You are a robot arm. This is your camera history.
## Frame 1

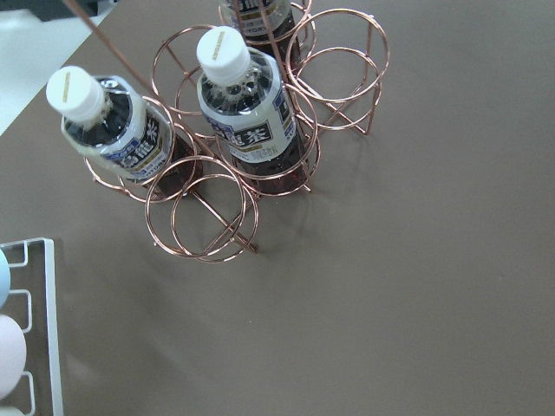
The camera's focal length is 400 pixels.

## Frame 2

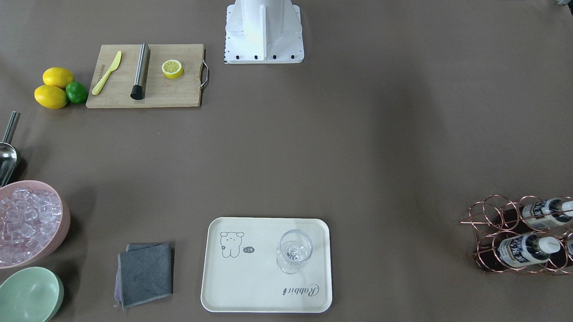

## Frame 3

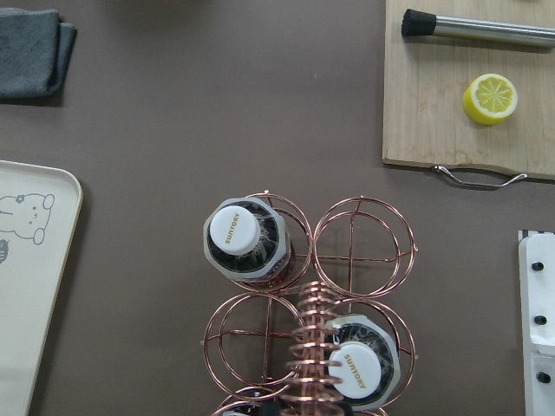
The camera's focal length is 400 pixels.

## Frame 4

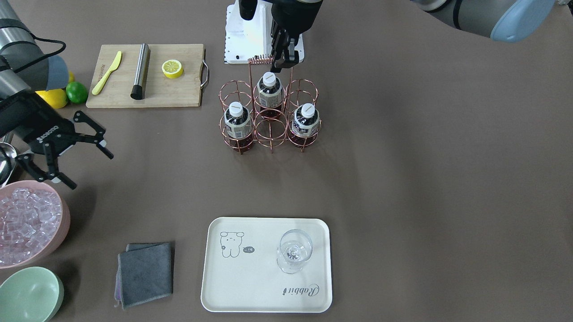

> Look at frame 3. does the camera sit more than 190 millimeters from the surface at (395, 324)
yes
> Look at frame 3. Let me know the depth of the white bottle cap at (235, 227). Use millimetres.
~263 millimeters
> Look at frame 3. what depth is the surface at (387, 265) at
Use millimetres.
~470 millimeters
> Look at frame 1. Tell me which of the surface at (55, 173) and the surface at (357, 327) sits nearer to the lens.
the surface at (357, 327)
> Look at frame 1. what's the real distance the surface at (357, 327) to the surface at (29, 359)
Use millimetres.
~347 millimeters
